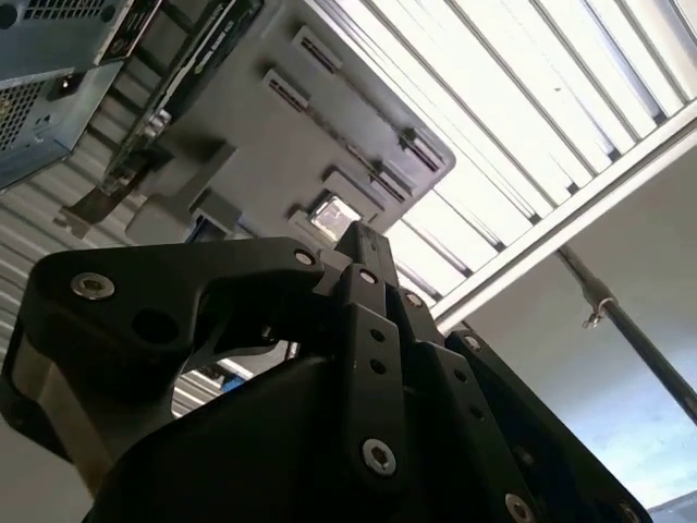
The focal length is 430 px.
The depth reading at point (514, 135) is 35 cm.
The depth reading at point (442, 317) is 45 cm.
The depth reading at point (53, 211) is 39 cm.
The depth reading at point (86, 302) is 7 cm.
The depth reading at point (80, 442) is 6 cm.
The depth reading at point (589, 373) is 75 cm.
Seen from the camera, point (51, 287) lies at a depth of 7 cm.
